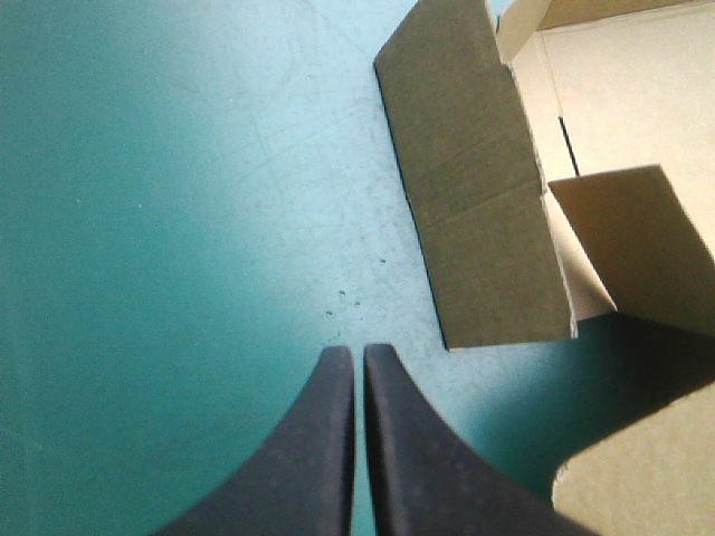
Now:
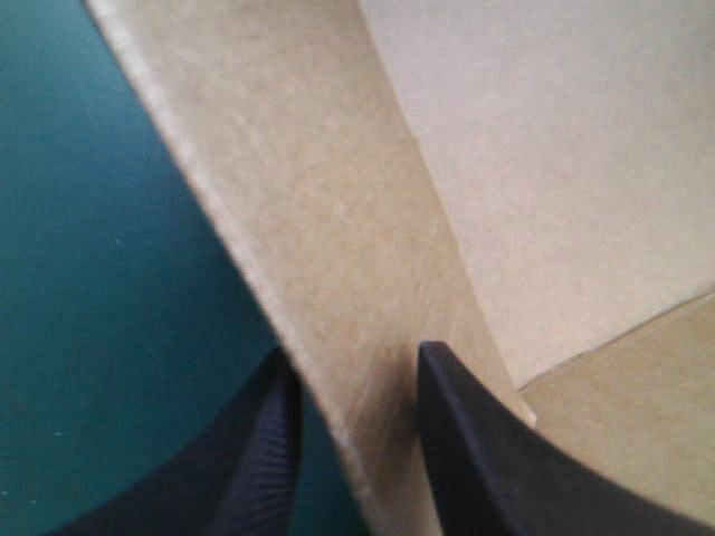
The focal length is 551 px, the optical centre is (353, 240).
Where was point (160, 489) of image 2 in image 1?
on the gripper
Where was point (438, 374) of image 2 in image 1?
on the gripper
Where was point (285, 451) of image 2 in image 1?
on the gripper
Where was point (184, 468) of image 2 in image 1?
on the gripper
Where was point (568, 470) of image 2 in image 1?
on the gripper
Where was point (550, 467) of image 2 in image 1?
on the gripper
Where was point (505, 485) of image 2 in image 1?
on the gripper
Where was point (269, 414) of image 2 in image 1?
on the gripper
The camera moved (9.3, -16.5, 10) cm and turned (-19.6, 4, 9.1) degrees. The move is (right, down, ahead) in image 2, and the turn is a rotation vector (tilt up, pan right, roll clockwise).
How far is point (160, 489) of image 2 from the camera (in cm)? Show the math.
In image 1: it moves with the camera, so can't triangulate
Estimated depth ≈ 6.8 cm
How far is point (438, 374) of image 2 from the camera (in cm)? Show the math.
In image 1: it moves with the camera, so can't triangulate
Estimated depth ≈ 9.9 cm
